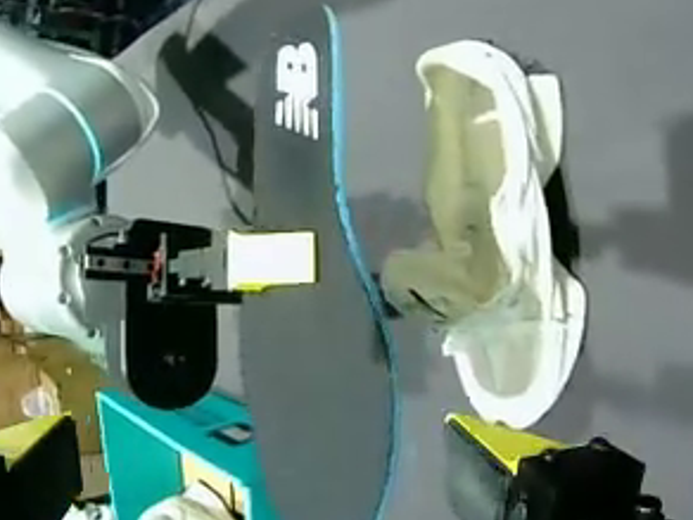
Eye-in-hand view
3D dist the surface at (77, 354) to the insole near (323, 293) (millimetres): 3301
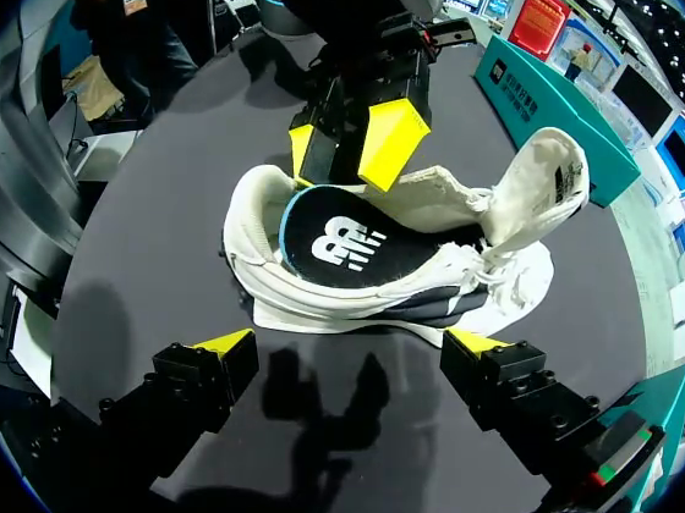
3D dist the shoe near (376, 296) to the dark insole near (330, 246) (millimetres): 41
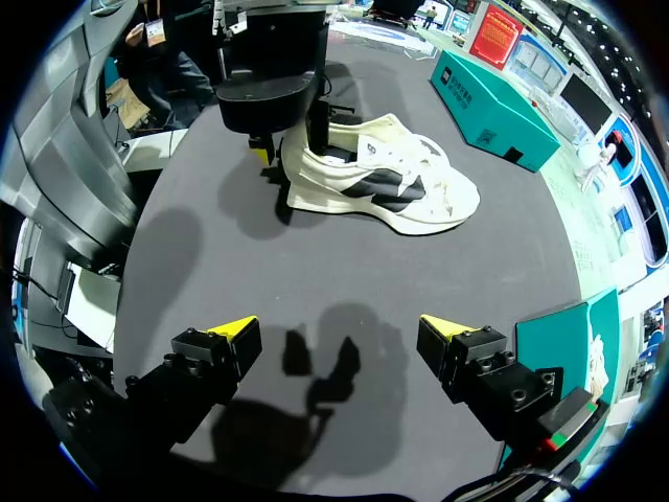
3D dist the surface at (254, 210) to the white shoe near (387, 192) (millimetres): 174
